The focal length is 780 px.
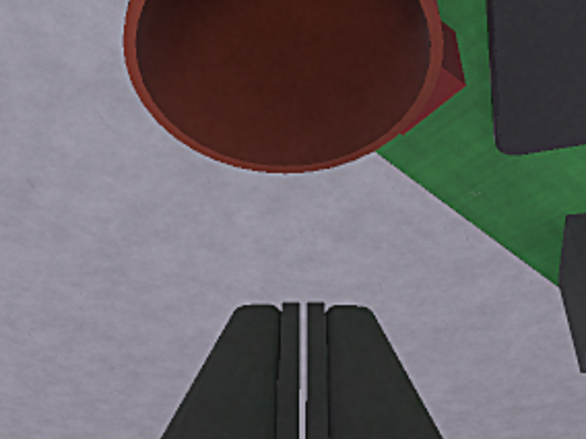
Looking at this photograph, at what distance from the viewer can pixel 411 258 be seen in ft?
5.236

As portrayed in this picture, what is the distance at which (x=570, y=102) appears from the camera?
0.326 meters

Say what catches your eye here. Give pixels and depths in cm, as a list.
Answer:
- mug (261,1): 27.4 cm

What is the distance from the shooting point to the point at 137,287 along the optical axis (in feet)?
5.500

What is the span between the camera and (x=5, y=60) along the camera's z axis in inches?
47.97

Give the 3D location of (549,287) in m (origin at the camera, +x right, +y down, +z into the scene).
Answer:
(0.555, 0.148, 1.673)

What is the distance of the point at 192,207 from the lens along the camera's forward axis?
1.476 metres

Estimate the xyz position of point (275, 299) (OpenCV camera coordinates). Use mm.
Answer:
(-39, 179, 1711)

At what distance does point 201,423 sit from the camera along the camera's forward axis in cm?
6.7

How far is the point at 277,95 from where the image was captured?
244mm

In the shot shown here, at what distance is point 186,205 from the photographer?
147.2 cm
